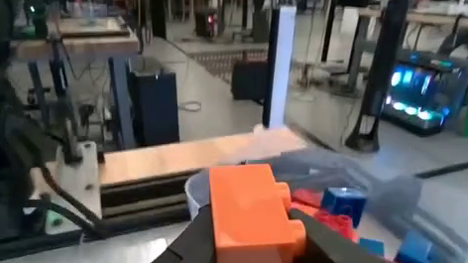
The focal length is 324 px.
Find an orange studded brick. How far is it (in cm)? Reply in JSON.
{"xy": [246, 236], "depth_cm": 8.0}
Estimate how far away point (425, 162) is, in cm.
209.4
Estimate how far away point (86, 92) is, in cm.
270.5
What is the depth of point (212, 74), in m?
3.80
